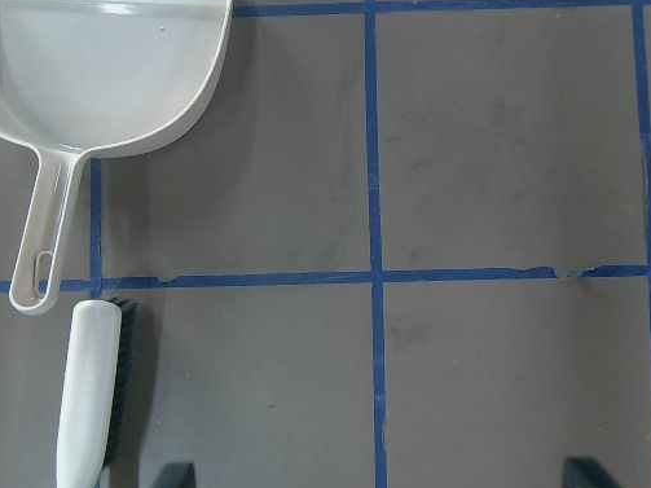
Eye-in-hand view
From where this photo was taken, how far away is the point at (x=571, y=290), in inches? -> It's roughly 20.0 in from the lens.
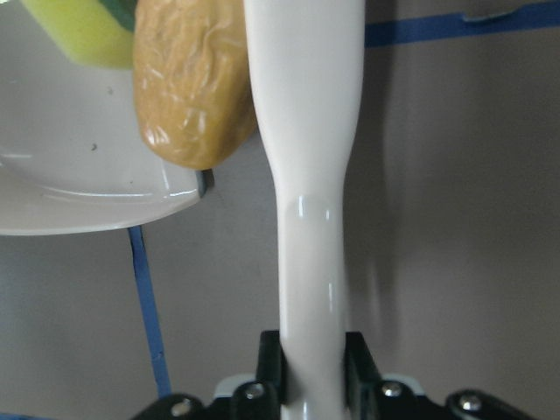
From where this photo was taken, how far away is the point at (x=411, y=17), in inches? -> It's roughly 6.8 in from the lens.
